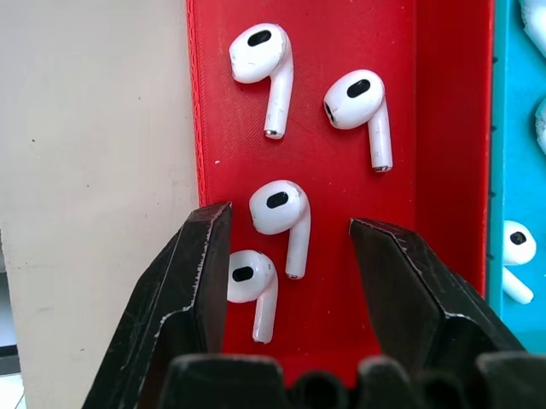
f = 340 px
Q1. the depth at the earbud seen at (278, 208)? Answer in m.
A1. 0.100 m.

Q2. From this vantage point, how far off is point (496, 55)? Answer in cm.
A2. 8.2 cm.

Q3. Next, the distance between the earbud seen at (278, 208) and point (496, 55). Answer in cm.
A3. 6.8 cm.

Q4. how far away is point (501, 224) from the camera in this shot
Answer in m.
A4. 0.082 m.

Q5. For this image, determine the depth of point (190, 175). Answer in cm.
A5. 11.0 cm.

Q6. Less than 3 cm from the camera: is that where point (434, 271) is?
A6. No.

